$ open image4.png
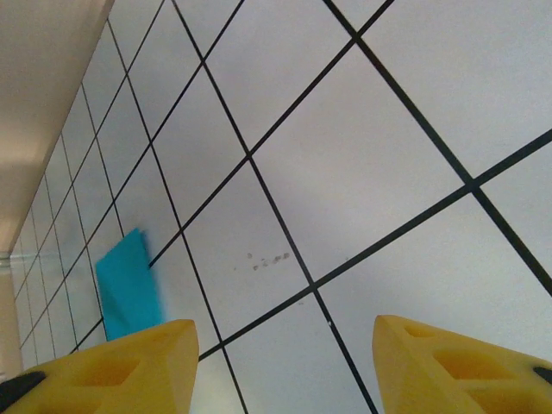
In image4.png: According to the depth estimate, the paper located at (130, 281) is 34 centimeters from the camera.
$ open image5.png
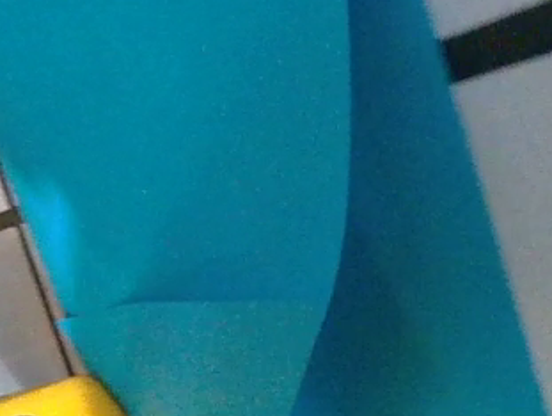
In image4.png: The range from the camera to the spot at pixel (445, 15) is 15 centimeters.
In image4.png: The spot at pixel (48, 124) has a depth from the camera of 53 centimeters.
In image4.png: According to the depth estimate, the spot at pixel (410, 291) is 16 centimeters from the camera.
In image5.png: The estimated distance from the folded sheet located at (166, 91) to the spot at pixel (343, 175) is 3 centimeters.
